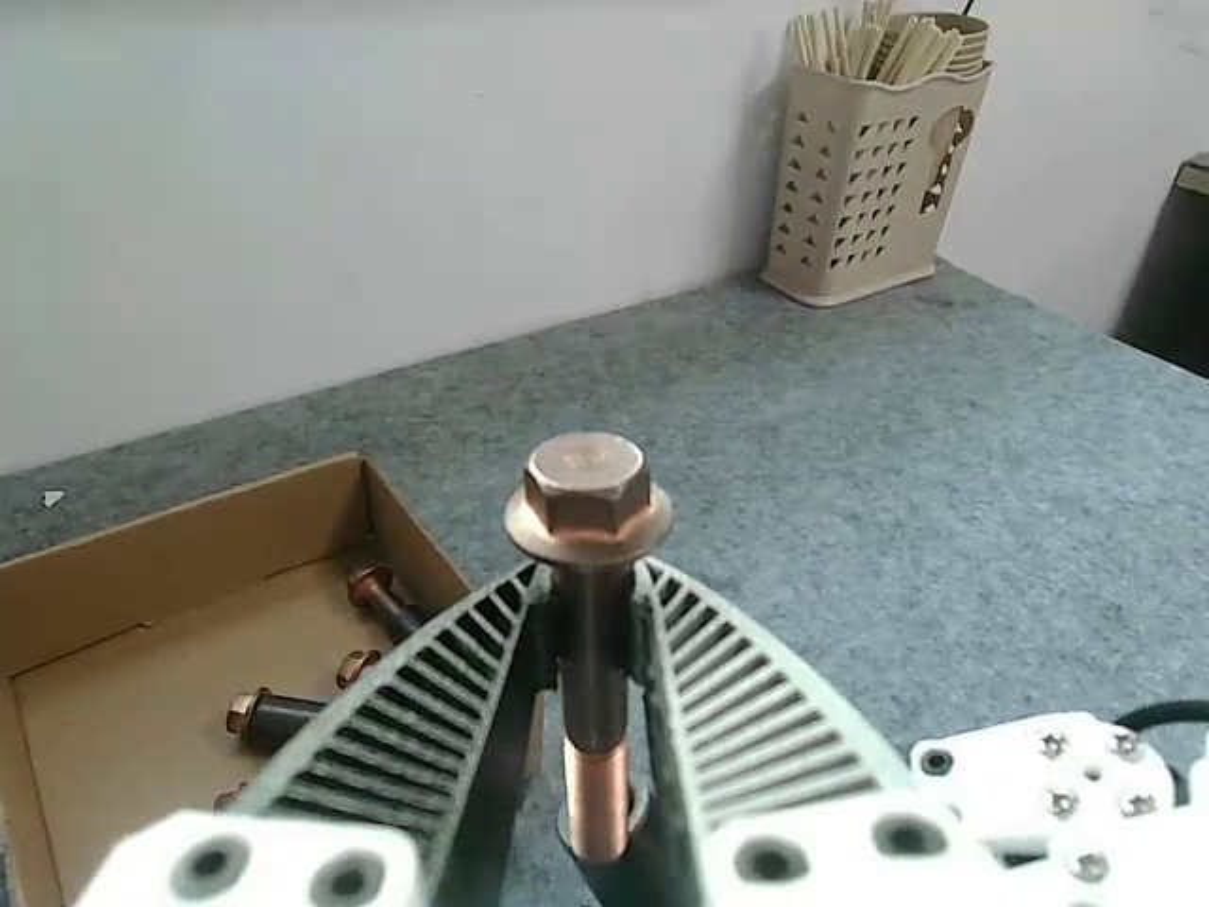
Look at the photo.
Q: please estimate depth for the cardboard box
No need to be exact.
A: 340 millimeters.
